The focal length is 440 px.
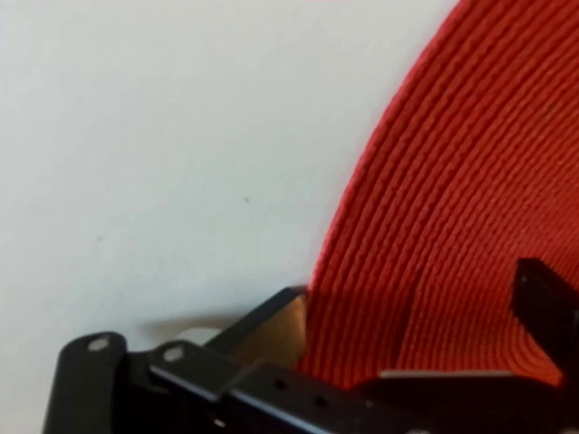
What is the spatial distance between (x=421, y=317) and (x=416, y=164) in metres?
0.064

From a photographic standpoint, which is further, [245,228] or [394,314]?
[394,314]

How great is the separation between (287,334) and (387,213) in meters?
0.047

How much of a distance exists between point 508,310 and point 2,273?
0.595ft

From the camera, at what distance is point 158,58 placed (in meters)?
0.094

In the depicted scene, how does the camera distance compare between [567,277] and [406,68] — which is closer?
[406,68]

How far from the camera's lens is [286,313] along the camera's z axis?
0.415ft

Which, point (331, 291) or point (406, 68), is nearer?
point (406, 68)

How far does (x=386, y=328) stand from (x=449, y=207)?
5.0 centimetres

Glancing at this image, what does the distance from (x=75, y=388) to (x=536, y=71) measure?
149 mm

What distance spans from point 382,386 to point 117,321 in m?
0.074

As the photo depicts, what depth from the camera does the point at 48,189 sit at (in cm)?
9.7

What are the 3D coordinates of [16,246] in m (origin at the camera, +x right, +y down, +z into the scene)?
(-0.059, 0.007, 0.100)

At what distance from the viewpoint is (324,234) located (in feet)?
0.437

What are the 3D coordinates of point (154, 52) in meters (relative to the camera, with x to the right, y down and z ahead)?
(-0.028, -0.034, 0.093)

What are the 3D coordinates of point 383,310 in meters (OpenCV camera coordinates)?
(0.033, 0.033, 0.154)

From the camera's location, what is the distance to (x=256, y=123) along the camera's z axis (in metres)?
0.108

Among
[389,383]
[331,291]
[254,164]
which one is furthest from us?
[331,291]

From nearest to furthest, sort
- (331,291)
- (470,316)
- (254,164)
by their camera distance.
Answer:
(254,164), (331,291), (470,316)

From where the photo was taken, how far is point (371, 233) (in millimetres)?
136

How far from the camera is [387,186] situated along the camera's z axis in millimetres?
131

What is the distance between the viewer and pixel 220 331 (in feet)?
0.369

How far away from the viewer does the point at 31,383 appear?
118mm
